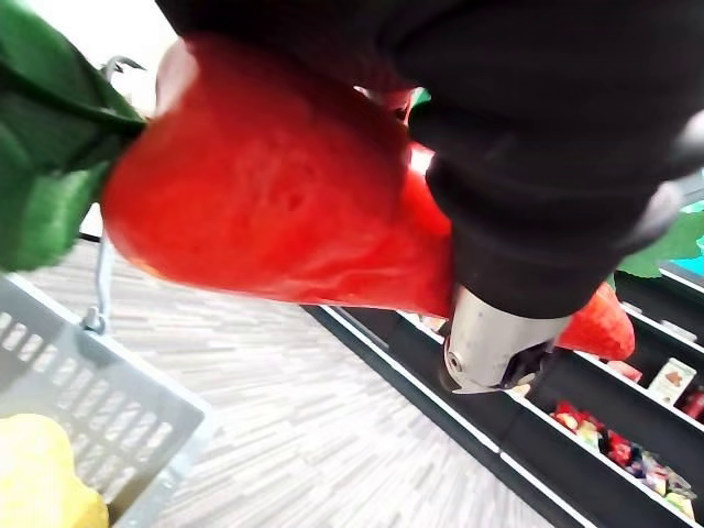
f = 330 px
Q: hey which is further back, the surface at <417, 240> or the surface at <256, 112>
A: surface at <417, 240>
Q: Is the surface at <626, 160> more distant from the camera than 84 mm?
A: no
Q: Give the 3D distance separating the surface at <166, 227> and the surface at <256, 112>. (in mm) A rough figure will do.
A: 25
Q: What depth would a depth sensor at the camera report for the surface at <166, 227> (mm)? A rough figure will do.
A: 56
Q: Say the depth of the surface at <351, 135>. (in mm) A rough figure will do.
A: 68
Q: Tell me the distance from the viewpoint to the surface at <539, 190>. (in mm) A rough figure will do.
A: 54
